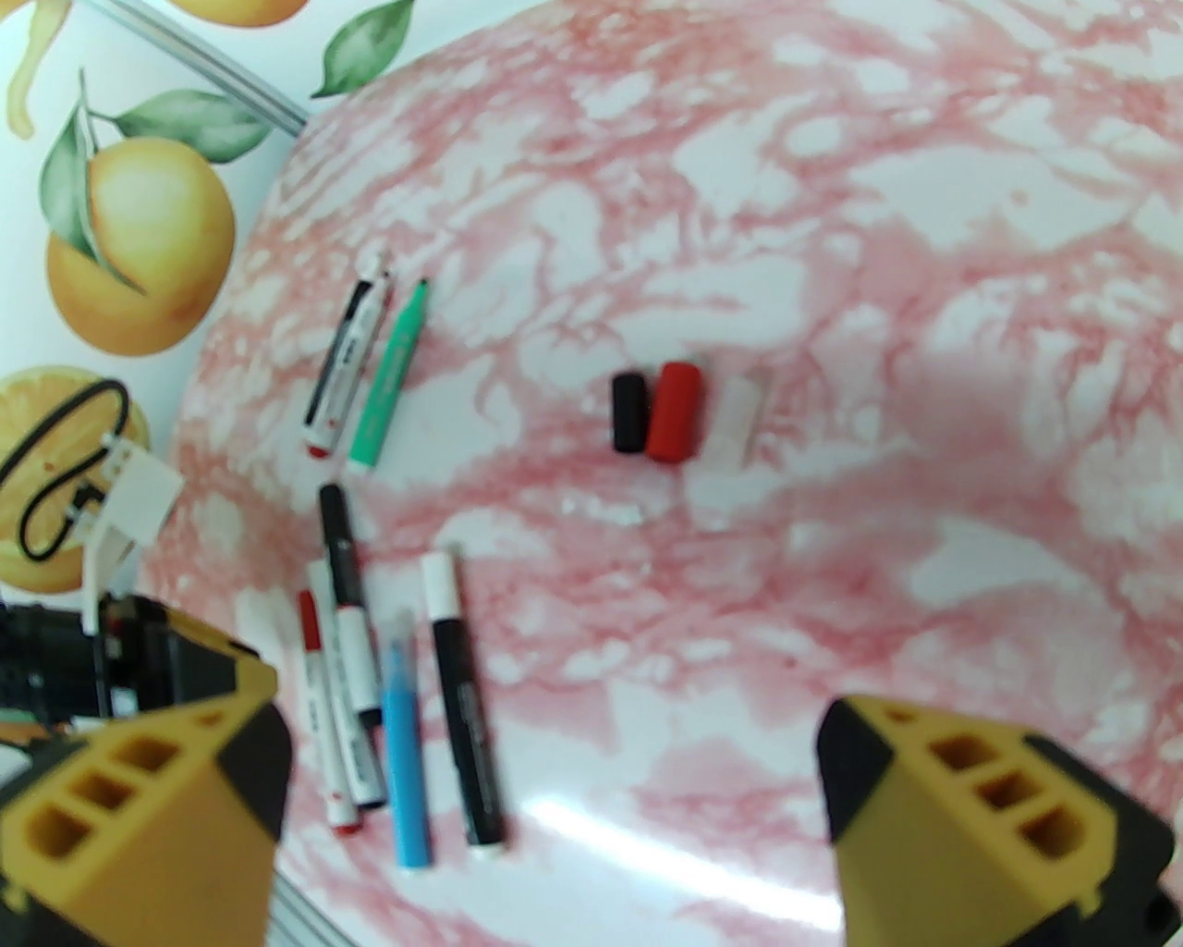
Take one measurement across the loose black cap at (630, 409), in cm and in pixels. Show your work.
Real span ≈ 3.4 cm
Edges: (630, 370), (630, 453)
Span in pixels = 453 - 370 = 83 px
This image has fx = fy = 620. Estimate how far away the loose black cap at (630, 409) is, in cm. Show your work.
Depth = focal length × real span / span in pixels = 620 × 3.4 / 83 = 25.4 cm
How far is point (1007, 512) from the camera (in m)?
0.159
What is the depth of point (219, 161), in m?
0.644
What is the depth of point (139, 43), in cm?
49.9
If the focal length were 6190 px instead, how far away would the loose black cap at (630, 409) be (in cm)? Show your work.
Depth = focal length × real span / span in pixels = 6190 × 3.4 / 83 = 253.6 cm
